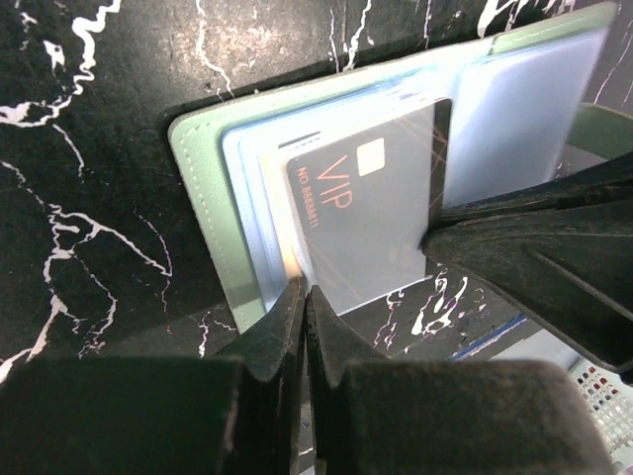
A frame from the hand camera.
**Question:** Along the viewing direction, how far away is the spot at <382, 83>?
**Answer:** about 11.6 cm

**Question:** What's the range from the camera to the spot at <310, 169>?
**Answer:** about 11.7 cm

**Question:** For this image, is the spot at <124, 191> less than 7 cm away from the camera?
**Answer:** no

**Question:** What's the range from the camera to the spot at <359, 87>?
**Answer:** about 11.4 cm

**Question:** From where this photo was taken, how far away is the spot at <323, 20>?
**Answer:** about 10.1 cm

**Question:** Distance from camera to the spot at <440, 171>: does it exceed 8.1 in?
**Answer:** no

